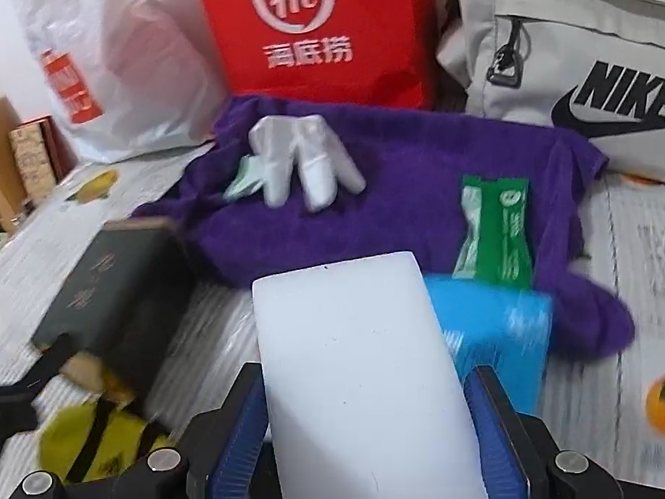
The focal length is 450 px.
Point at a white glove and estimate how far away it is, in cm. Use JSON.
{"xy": [280, 138], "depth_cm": 33.2}
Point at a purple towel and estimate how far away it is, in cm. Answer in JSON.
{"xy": [413, 158], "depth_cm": 40.2}
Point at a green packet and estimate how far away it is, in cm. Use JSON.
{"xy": [494, 253], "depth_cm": 30.1}
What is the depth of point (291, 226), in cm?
35.9
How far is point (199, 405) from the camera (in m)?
0.26
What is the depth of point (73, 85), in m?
0.40
